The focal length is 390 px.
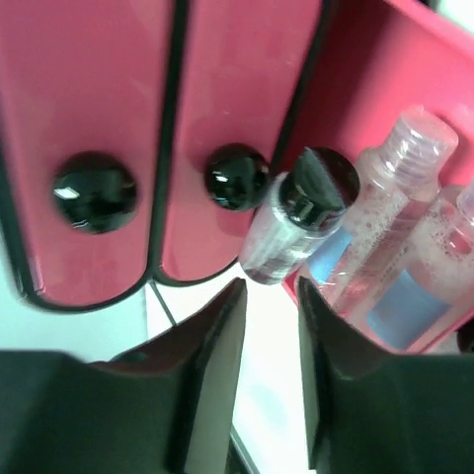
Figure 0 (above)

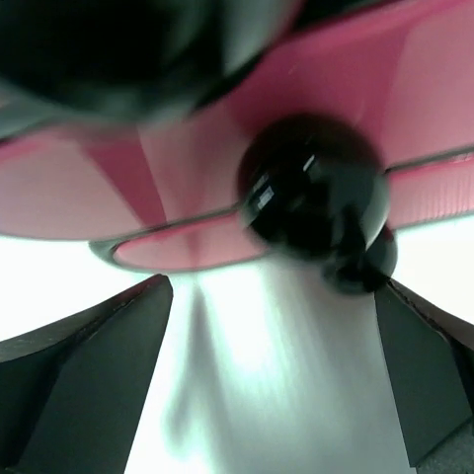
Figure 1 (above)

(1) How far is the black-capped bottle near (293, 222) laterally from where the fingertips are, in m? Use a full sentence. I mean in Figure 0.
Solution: The lateral offset of the black-capped bottle near (293, 222) from the gripper fingertips is 0.008 m right.
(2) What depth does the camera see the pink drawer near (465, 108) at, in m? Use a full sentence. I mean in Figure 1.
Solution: The pink drawer near (465, 108) has a depth from the camera of 0.081 m.
